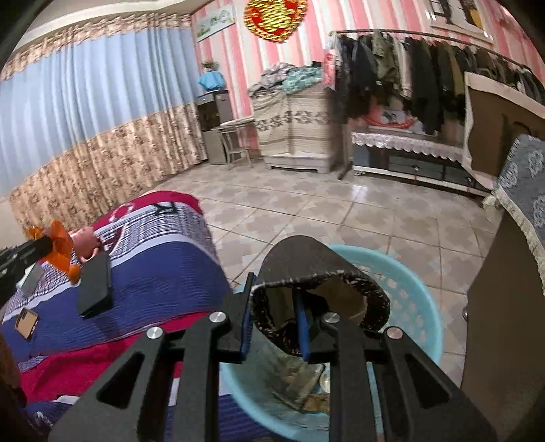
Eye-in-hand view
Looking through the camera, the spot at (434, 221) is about 41.1 inches away.
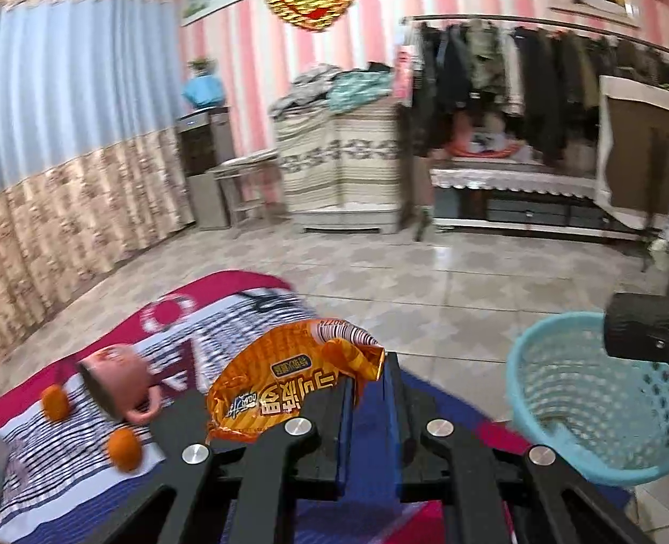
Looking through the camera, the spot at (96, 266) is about 81.9 inches away.
